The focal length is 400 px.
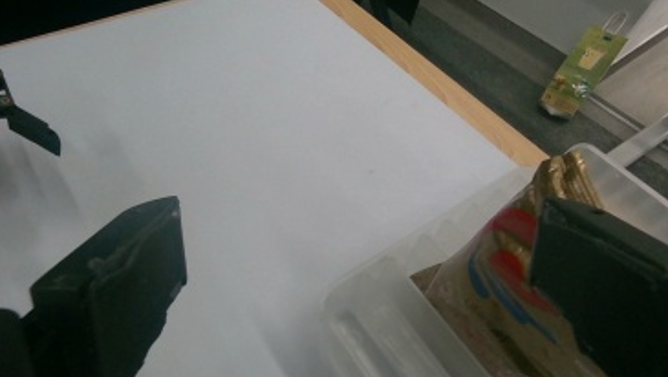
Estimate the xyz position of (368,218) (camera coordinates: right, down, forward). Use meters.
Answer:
(0.030, 0.026, 0.343)

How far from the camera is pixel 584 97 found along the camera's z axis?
1.299 meters

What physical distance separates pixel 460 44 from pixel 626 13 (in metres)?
0.517

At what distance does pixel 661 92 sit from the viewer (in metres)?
1.501

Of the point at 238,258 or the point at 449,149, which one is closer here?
the point at 238,258

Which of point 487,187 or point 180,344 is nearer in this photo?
point 180,344

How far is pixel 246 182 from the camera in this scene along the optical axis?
1.161ft

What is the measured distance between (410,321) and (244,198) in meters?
0.180

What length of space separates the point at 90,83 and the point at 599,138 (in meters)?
1.459

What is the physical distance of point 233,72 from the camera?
43.6 cm

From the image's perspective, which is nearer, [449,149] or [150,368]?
[150,368]

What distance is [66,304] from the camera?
0.186ft

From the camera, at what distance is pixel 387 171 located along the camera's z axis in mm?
375

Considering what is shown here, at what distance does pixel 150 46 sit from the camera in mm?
448

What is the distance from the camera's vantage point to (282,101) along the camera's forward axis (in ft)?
1.368

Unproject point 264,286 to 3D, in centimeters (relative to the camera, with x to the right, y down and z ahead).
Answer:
(-5.3, 7.5, 30.0)

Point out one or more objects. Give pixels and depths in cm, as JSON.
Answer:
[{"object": "bin", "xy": [394, 337], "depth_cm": 26.6}, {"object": "packet", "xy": [502, 275], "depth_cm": 16.2}]

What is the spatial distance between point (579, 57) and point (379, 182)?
1257 mm
